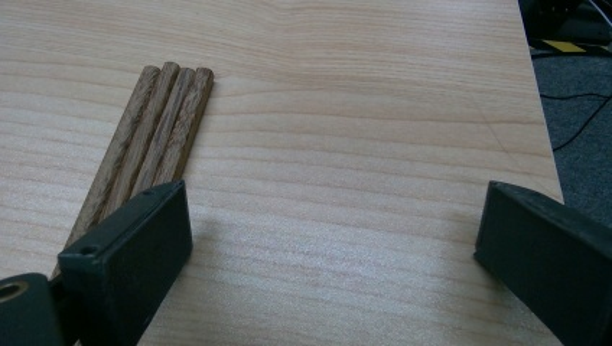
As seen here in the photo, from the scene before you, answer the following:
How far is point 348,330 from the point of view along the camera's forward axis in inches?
3.44

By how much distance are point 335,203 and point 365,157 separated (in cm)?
2.1

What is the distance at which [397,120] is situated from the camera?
120mm

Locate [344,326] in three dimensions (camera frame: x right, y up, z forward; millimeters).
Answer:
(11, -43, 88)

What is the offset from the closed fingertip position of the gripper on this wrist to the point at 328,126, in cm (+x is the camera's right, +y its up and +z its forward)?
(0.0, 2.4, 0.7)

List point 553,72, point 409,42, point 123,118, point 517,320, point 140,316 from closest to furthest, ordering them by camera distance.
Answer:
1. point 140,316
2. point 517,320
3. point 123,118
4. point 409,42
5. point 553,72

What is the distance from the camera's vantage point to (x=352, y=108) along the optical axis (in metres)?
0.123

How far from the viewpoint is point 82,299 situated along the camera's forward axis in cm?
5.2

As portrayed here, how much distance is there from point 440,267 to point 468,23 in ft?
0.383

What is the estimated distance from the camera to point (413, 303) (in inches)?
3.55

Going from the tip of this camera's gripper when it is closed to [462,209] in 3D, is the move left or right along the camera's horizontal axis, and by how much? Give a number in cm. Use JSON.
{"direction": "right", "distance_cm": 4.3}

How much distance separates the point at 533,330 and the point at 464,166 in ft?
0.173

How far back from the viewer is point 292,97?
12.6 cm

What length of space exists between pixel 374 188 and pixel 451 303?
0.041 meters

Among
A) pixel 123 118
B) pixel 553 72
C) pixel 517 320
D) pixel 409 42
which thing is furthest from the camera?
pixel 553 72

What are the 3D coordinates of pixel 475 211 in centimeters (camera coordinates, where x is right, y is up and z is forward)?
(5.6, -1.3, 10.3)

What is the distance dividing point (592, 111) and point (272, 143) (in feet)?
3.675

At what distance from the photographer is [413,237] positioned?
9.9 centimetres

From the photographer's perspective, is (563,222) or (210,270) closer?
(563,222)

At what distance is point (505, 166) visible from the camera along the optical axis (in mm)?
111

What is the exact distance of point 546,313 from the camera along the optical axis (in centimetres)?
6.7

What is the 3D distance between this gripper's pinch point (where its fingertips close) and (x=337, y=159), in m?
0.012

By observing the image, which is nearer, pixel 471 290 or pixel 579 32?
pixel 471 290

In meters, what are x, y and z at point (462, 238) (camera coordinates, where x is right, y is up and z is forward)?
(0.050, -0.021, 0.099)

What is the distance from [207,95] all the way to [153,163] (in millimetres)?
35

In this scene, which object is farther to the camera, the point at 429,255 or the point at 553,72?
the point at 553,72

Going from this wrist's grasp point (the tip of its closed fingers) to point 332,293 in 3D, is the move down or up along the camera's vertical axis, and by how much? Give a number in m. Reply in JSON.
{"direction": "down", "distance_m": 0.029}
